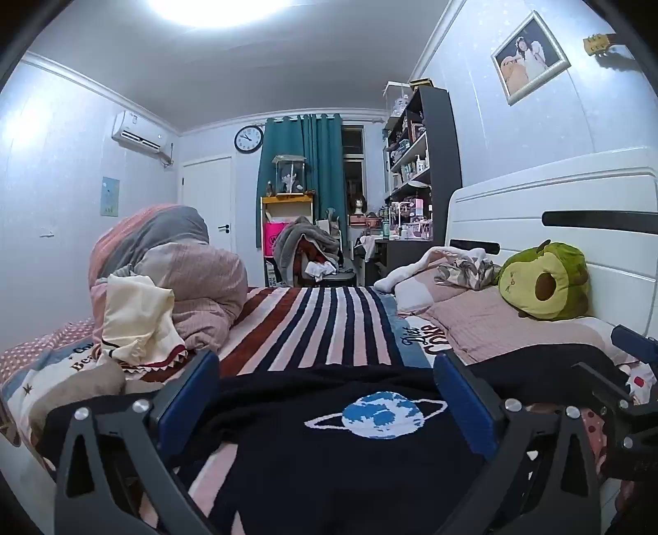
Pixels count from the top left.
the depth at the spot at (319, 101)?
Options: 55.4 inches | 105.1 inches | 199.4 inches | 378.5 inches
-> 105.1 inches
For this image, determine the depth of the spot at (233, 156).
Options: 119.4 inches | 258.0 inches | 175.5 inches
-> 119.4 inches
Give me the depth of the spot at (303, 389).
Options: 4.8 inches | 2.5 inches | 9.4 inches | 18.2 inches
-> 18.2 inches
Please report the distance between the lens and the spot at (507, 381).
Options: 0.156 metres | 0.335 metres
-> 0.335 metres
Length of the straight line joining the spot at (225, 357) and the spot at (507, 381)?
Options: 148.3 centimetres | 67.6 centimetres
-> 67.6 centimetres
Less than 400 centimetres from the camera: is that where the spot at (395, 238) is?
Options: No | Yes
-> Yes
